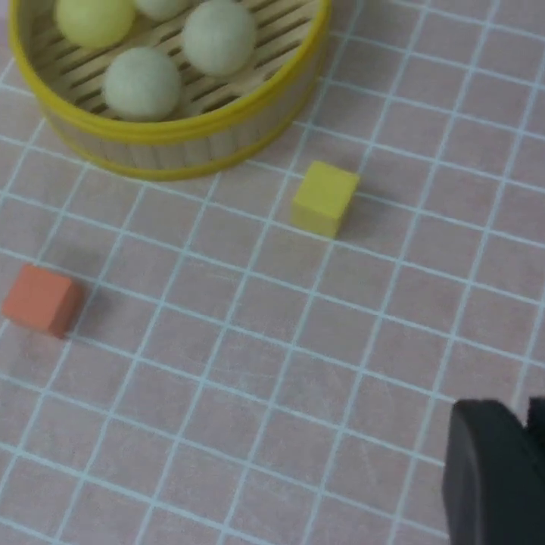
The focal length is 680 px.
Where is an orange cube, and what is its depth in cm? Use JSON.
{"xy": [41, 303], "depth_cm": 44.9}
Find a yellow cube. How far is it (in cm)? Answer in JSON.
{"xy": [324, 195], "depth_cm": 44.7}
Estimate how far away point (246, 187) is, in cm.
49.0
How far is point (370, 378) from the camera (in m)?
0.443
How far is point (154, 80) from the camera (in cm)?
45.6
